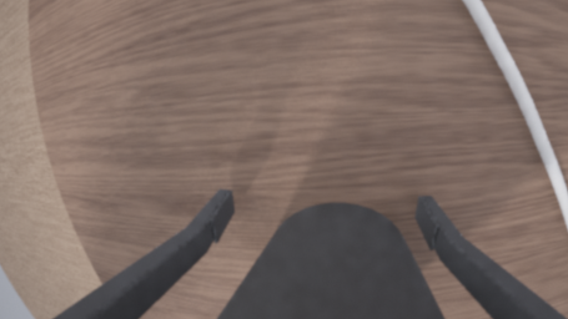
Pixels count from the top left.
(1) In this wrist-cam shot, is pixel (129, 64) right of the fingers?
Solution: no
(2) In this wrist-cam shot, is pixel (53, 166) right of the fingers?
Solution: no
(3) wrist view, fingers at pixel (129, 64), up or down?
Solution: up
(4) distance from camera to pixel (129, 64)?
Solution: 0.104 m
